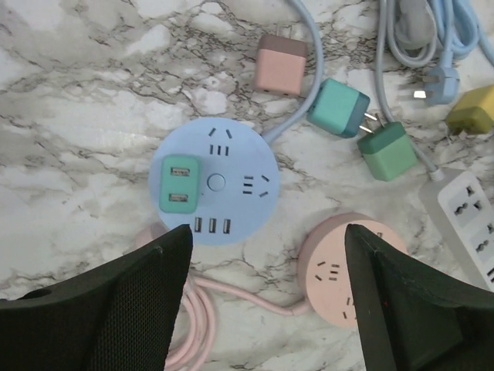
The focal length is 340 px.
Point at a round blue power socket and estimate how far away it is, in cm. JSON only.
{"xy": [239, 171], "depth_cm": 28.3}
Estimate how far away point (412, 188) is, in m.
0.35
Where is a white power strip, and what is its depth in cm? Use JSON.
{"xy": [453, 197], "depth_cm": 33.2}
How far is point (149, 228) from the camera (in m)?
0.28
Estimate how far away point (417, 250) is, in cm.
36.6
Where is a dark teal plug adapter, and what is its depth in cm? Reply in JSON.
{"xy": [180, 166], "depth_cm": 22.9}
